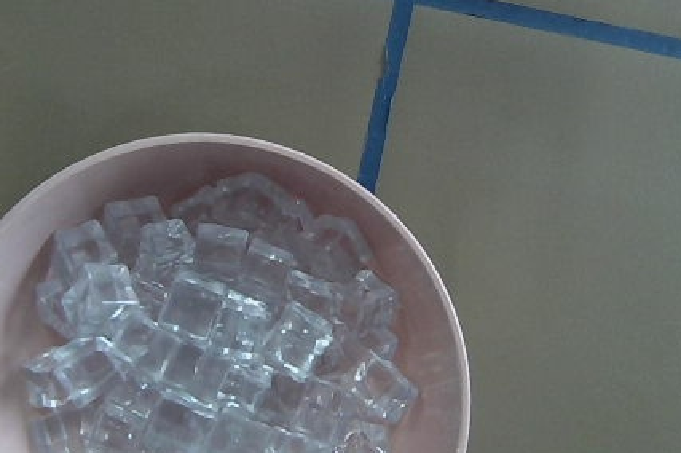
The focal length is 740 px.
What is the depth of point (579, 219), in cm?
37.6
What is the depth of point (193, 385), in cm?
31.4
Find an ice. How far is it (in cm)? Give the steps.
Location: (125, 219)
Endpoints: (113, 243), (145, 196)
Apparent size = √((145 - 113)² + (243 - 196)²) = 57 px
Physical size ≈ 2.5 cm
Distance = focal length × physical size / apparent size = 740 × 2.5 / 57 = 32.5 cm
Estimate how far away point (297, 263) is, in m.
0.325
